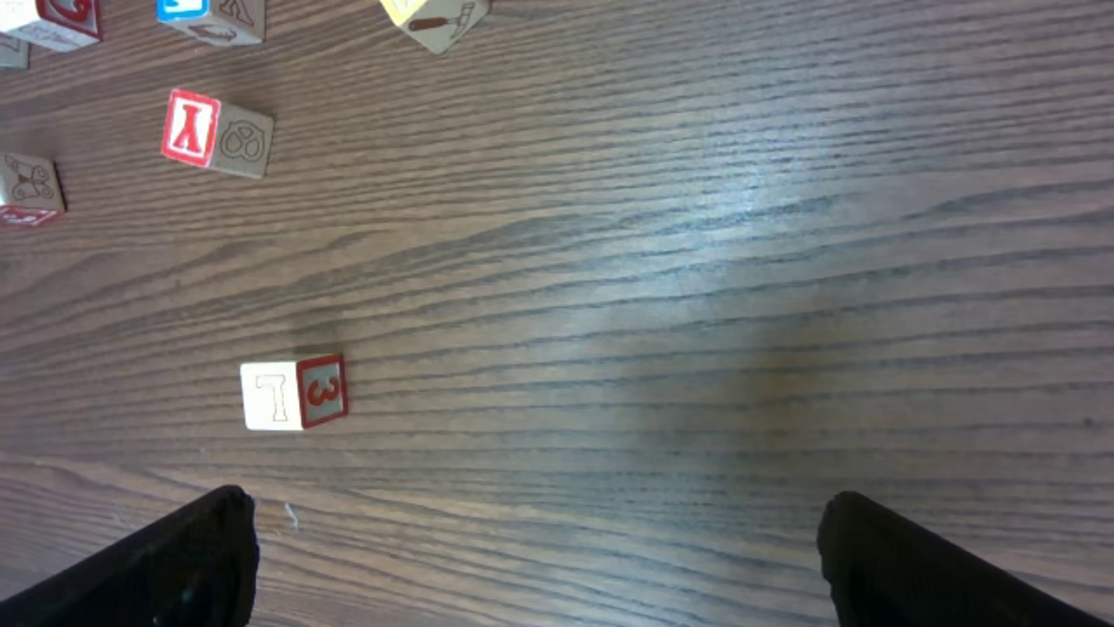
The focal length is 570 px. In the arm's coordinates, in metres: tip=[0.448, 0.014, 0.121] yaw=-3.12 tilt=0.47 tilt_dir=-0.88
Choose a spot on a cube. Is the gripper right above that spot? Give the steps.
Cube: pixel (296, 391)
Where the gripper would land: (653, 382)
Offset right in the picture ≈ -0.144 m
Offset up in the picture ≈ -0.008 m
Picture right, in the arm's axes = (cos(yaw), sin(yaw)) = (cos(-3.12), sin(-3.12)) = (-1.000, -0.022)
Picture up, in the arm's axes = (-sin(yaw), cos(yaw)) = (0.022, -1.000)
Move = offset right × picture right + offset up × picture up = -0.144 × (-1.000, -0.022) + (-0.008) × (0.022, -1.000) = (0.144, 0.011) m
Goal = tip + move = (0.448, 0.014) + (0.144, 0.011) = (0.592, 0.025) m
Distance to move = √(0.144² + 0.011²) = 0.144 m
Lined up (within 0.02 m)? 0.144 ≥ 0.02, so no
